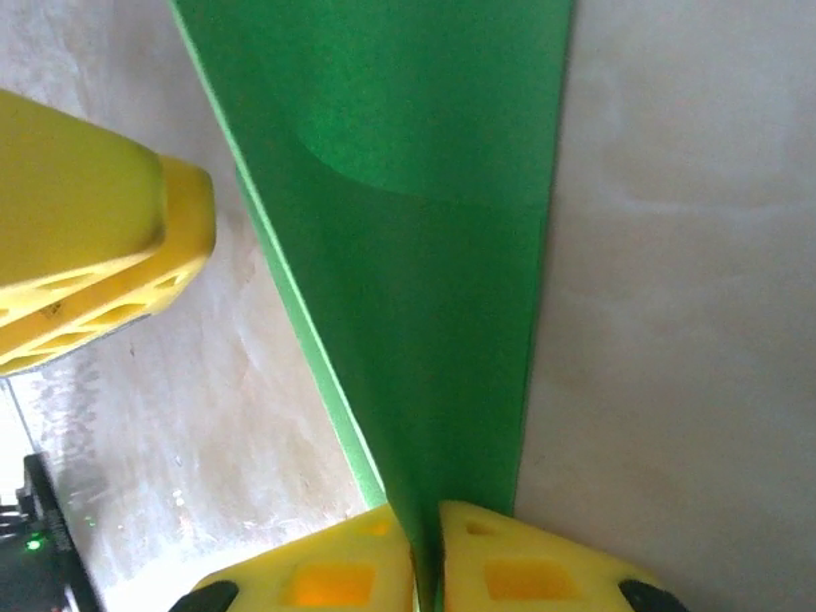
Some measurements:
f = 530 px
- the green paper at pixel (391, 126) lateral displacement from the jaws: 0.007 meters to the left
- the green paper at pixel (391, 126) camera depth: 0.088 meters
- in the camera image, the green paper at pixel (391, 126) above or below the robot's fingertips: above
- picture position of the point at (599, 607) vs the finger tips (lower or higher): lower
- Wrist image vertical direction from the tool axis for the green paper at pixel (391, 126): up
